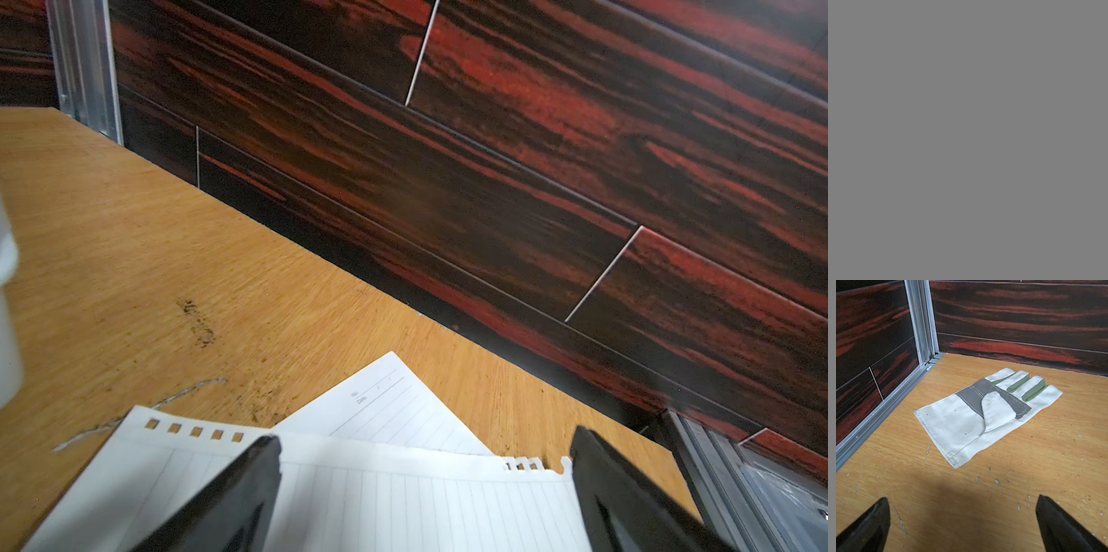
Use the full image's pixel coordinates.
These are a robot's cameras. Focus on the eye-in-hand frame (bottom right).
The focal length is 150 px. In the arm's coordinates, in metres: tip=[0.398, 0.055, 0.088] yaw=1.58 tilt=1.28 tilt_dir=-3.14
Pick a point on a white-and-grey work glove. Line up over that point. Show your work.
White-and-grey work glove: pixel (974, 419)
Where the gripper would land: (959, 535)
Gap right in the image ≈ 0.024 m
Gap up in the image ≈ 0.149 m
Image right, in the arm's axes = (cos(yaw), sin(yaw)) = (cos(1.58), sin(1.58)) = (-0.009, 1.000)
Image up, in the arm's axes = (-sin(yaw), cos(yaw)) = (-1.000, -0.009)
Move = gap right * image right + gap up * image up = 0.024 * (-0.009, 1.000) + 0.149 * (-1.000, -0.009) = (-0.149, 0.023) m
Target = tip + move = (0.398, 0.055) + (-0.149, 0.023) = (0.249, 0.078) m
Length of the move = sqrt((-0.149)^2 + 0.023^2) = 0.151 m
Lined up already (within 0.02 m)? 0.151 >= 0.02, so no
